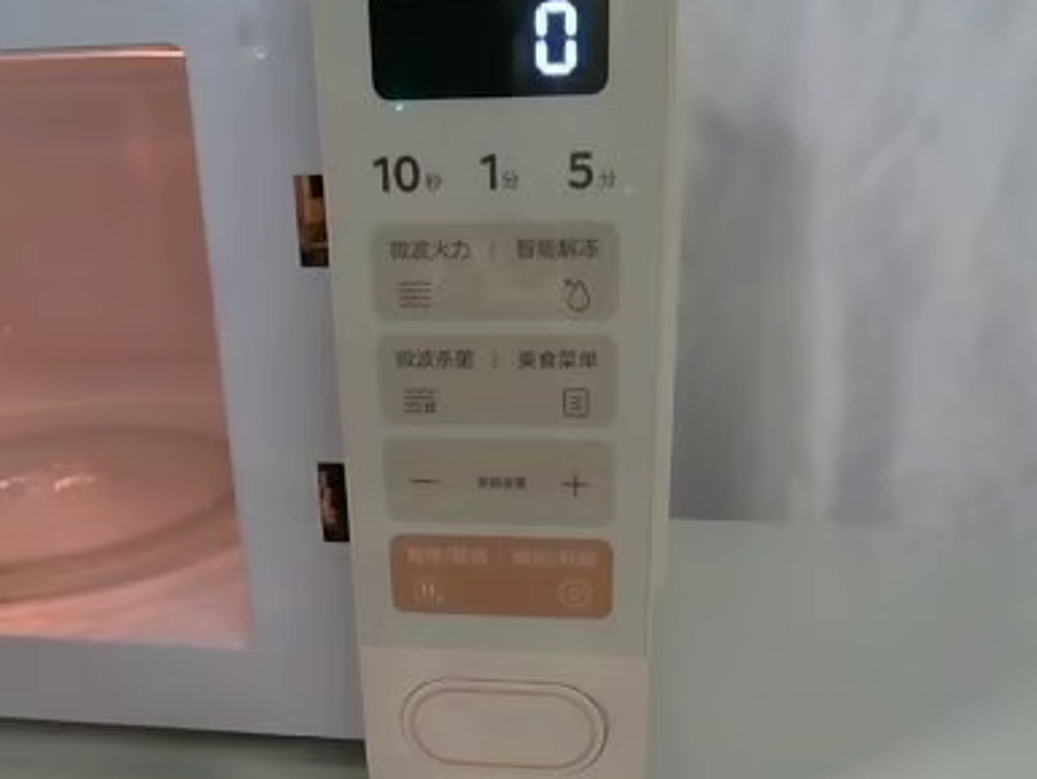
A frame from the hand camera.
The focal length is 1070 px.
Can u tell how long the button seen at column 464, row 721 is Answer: The longest measurement of the button seen at column 464, row 721 is around 5.7 centimeters.
